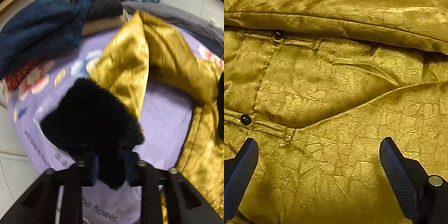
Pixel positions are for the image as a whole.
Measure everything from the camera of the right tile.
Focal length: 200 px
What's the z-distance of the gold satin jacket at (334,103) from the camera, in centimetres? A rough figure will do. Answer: Approximately 17 centimetres.
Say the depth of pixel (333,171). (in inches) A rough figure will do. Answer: Depth: 6 inches.
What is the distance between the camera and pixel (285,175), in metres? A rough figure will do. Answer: The camera is 0.15 metres from pixel (285,175).
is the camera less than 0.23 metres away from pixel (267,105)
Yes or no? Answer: Yes
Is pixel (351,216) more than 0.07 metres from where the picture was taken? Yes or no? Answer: Yes
